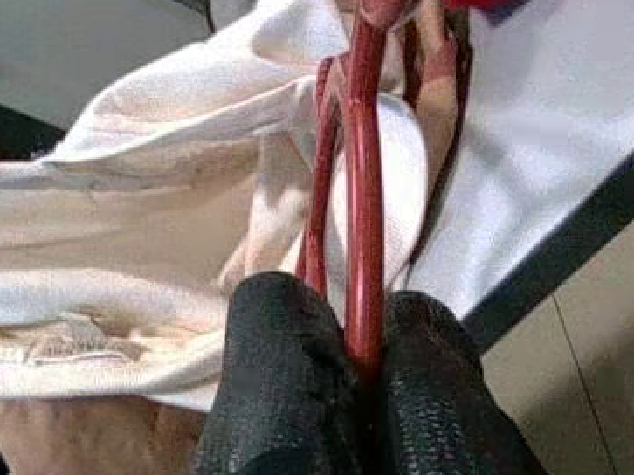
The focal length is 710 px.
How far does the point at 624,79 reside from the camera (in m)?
0.180

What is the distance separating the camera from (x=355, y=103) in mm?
95

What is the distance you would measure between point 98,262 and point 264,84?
0.107 metres

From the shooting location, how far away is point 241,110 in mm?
273

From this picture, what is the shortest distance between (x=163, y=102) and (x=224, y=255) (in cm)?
7.4

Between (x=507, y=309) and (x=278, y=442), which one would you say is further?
(x=507, y=309)

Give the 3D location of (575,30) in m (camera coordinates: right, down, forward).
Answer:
(0.074, -0.059, 0.205)

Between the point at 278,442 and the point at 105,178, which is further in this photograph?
the point at 105,178

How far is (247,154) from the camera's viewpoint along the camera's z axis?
303mm

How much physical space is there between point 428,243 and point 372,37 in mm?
152

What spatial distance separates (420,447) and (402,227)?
0.615 ft

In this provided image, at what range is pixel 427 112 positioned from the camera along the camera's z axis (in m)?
0.253

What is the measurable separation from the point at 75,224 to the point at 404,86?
148 millimetres

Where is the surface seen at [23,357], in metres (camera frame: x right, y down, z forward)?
(-0.123, 0.050, 0.288)

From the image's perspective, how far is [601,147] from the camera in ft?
0.589

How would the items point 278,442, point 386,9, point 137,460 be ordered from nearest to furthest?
point 278,442 → point 386,9 → point 137,460

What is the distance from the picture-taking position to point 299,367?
0.068 meters

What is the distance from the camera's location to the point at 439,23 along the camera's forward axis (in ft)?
0.854

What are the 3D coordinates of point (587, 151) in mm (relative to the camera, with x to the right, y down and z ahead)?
(69, -22, 184)

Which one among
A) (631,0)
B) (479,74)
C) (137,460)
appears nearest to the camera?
(631,0)

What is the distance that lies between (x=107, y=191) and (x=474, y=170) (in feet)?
0.505

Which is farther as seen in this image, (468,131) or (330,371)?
(468,131)

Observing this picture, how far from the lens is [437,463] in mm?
61
